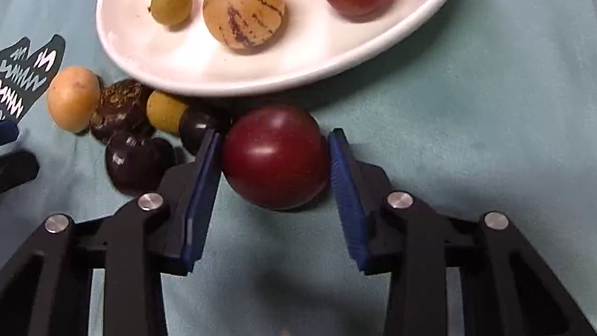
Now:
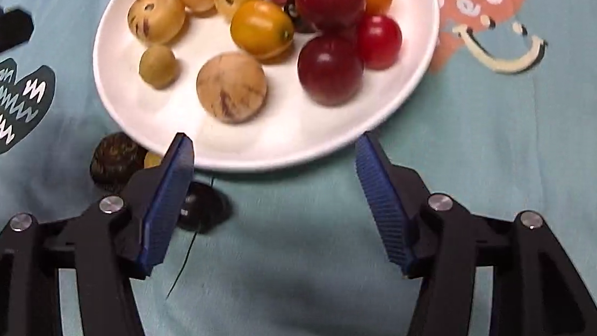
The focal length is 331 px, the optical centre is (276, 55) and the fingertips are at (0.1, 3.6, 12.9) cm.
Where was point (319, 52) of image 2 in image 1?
out of view
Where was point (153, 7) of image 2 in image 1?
out of view
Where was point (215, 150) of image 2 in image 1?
[227, 78]
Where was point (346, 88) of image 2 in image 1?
out of view
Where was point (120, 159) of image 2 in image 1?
[121, 107]
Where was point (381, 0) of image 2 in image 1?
out of view
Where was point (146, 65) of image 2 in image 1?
[155, 8]
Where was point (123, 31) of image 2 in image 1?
out of view
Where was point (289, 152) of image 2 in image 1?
[312, 67]
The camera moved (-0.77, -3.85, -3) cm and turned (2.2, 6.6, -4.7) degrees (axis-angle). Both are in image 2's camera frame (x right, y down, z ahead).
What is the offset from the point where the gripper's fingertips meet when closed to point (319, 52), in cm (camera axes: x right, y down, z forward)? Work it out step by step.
Match in image 1: out of view, so can't triangulate
Depth by eye ≈ 18.1 cm
Right of the camera = (x - centre x) · depth / focal length = (319 - 276) · 18.1 / 331 = 2.4 cm
Down from the camera = (y - centre y) · depth / focal length = (52 - 55) · 18.1 / 331 = -0.2 cm
From the fingertips = (right, down, depth) - fingertips = (2.4, -0.2, 18.1) - (0.1, 3.6, 12.9) = (2.3, -3.8, 5.2) cm
Would the fingertips close on that exact spot? no
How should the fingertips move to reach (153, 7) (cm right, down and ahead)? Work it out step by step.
Match in image 1: out of view, so can't triangulate
Depth by eye ≈ 23.4 cm
Right of the camera ≈ -9.2 cm
Down from the camera ≈ -3.6 cm
From the fingertips = (right, down, depth) - fingertips = (-9.2, -3.6, 23.4) - (0.1, 3.6, 12.9) = (-9.3, -7.2, 10.5) cm
Would the fingertips close on that exact spot? no
